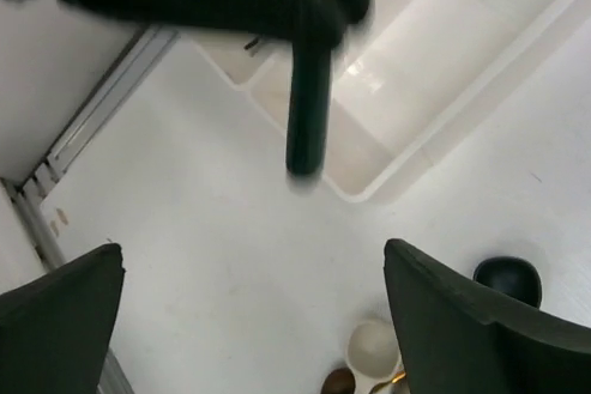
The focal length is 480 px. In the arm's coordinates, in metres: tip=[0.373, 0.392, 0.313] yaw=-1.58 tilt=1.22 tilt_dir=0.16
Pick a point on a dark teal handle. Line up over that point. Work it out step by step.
Dark teal handle: pixel (306, 115)
Where the gripper would land: (408, 305)
Gap right in the image ≈ 0.025 m (measured parallel to the ground, though from here the point appears left of the landing spot)
Gap up in the image ≈ 0.035 m
Image right, in the arm's axes = (cos(yaw), sin(yaw)) = (cos(-1.58), sin(-1.58)) = (-0.009, -1.000)
Image up, in the arm's axes = (-sin(yaw), cos(yaw)) = (1.000, -0.009)
Move = gap right × image right + gap up × image up = 0.025 × (-0.009, -1.000) + 0.035 × (1.000, -0.009) = (0.035, -0.025) m
Goal = tip + move = (0.373, 0.392) + (0.035, -0.025) = (0.408, 0.367) m
Length of the move = √(0.035² + (-0.025)²) = 0.043 m
Already lined up (within 0.02 m)? 0.043 ≥ 0.02, so no
